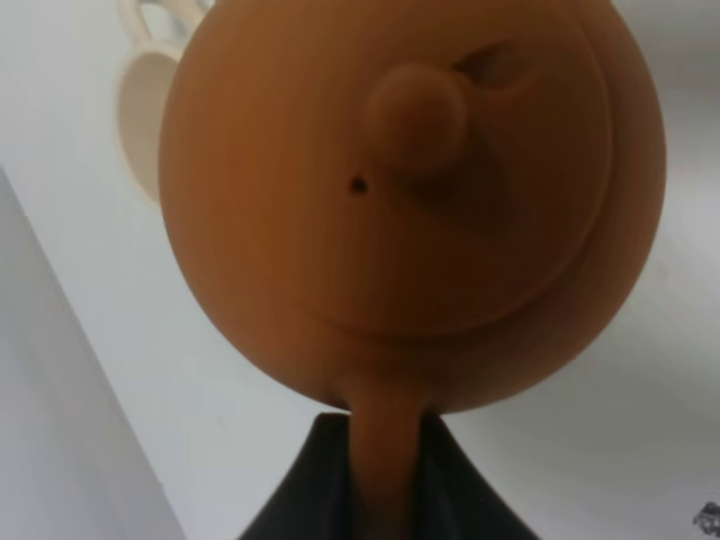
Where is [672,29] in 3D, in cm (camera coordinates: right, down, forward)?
(7.5, -5.6, 16.4)

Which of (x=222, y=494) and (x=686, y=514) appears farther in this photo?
(x=222, y=494)

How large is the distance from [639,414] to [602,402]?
0.011 meters

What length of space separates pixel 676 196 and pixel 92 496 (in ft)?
1.288

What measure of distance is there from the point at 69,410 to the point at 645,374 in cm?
37.2

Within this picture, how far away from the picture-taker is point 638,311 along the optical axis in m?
0.193

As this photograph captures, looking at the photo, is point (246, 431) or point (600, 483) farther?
point (246, 431)

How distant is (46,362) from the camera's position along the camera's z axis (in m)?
0.447

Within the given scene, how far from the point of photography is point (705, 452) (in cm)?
19.1

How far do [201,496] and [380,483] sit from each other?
364 mm

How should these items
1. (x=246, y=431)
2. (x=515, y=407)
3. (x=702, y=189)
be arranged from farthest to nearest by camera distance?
(x=246, y=431) > (x=515, y=407) > (x=702, y=189)

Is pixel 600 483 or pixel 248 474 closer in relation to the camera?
pixel 600 483

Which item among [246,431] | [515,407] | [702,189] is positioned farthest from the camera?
[246,431]

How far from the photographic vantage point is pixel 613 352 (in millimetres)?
202

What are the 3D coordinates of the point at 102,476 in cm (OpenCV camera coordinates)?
(-16.2, 13.5, 44.2)

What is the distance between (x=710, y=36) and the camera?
0.521 feet

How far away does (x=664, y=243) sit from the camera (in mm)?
182

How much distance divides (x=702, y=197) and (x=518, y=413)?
9.8 cm

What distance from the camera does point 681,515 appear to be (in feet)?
0.664

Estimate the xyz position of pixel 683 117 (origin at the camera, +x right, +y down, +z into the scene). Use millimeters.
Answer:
(80, -36, 169)

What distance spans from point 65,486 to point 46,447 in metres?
0.027

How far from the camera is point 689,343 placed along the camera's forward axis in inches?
7.29

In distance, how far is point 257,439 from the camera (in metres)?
0.366
